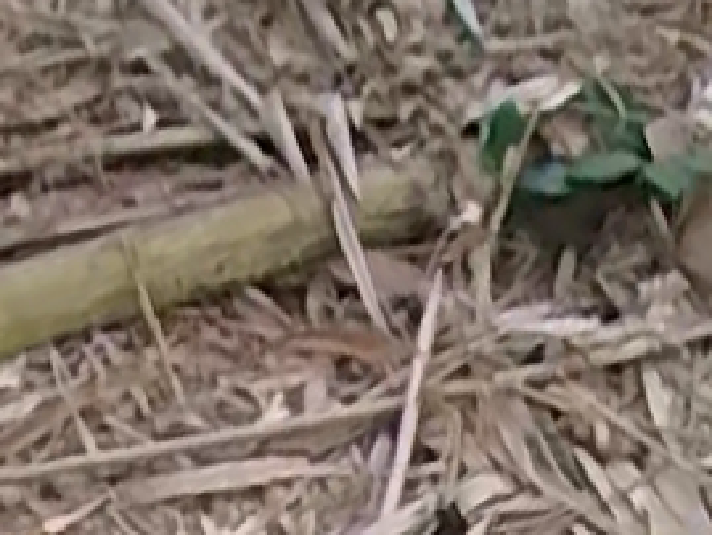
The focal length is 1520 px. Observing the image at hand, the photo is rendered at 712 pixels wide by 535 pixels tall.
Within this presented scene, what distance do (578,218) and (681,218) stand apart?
0.335ft

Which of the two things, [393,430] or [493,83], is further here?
[493,83]

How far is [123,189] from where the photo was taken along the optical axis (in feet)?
3.73

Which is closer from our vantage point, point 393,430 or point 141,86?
point 393,430

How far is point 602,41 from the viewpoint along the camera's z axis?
1221 mm

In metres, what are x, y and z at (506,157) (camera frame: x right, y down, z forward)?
(0.111, -0.081, 1.125)

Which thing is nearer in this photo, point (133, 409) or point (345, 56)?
point (133, 409)

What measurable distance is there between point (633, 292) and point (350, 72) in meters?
0.27

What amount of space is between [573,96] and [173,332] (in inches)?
13.73

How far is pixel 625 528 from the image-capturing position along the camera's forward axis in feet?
3.25

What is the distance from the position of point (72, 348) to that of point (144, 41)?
25.9 centimetres

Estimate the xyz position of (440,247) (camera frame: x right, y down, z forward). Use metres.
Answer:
(0.063, -0.015, 1.127)

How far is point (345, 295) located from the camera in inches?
43.43

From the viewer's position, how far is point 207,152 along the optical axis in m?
1.12

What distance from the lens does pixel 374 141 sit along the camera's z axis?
114.1 cm

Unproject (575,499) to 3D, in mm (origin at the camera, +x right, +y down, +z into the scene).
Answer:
(146, 154, 1013)

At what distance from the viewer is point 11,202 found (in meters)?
1.09

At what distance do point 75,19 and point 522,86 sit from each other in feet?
1.19

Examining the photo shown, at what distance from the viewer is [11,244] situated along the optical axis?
1108 millimetres

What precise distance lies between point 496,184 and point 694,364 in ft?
0.64

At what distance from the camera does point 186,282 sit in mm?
1089
